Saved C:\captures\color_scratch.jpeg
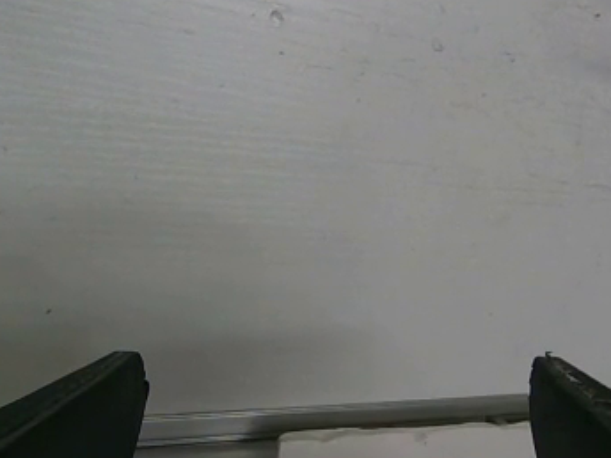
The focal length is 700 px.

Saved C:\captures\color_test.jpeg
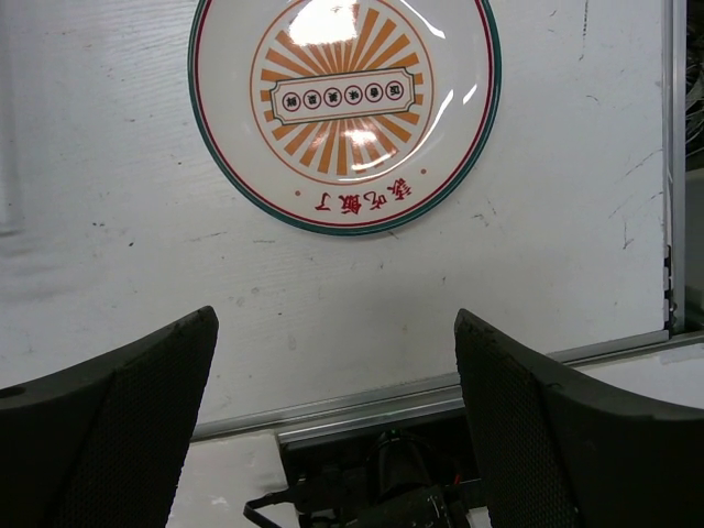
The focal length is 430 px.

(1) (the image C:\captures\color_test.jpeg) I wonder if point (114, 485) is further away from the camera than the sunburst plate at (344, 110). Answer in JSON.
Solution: {"estimate": false}
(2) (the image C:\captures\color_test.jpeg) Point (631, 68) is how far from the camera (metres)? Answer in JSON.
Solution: {"estimate_m": 0.307}
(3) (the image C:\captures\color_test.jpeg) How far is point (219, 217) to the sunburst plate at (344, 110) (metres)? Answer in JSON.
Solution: {"estimate_m": 0.120}
